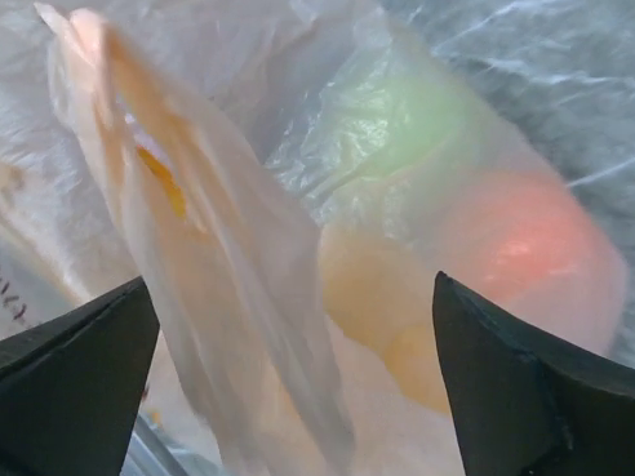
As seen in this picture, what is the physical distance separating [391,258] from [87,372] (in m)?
0.152

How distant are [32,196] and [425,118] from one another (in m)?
0.165

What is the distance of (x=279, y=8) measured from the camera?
222 millimetres

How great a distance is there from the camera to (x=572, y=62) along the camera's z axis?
0.279 m

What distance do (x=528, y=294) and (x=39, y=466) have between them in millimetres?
193

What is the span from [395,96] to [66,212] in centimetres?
14.6

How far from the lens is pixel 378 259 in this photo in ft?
0.758

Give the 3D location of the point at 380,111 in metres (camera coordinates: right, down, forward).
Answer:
(0.028, -0.057, 0.228)

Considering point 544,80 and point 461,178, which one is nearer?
point 461,178

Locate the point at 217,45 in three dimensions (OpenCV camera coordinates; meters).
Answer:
(-0.043, -0.082, 0.212)

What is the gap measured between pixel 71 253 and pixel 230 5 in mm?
122

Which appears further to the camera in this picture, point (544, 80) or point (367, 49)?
point (544, 80)

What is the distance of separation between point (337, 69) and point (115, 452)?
177 millimetres

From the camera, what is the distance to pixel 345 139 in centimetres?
23.0

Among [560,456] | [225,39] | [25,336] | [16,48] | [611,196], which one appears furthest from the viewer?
[611,196]

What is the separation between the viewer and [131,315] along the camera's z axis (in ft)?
0.413

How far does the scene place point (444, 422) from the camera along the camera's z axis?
0.213 m

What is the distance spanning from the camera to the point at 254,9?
0.218m

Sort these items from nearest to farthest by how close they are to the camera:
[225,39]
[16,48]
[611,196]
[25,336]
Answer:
1. [25,336]
2. [16,48]
3. [225,39]
4. [611,196]

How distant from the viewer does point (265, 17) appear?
220 millimetres

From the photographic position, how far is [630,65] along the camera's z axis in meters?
0.272

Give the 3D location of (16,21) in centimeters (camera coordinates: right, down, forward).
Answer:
(-11.3, -8.1, 18.4)

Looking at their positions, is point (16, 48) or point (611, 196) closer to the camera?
point (16, 48)
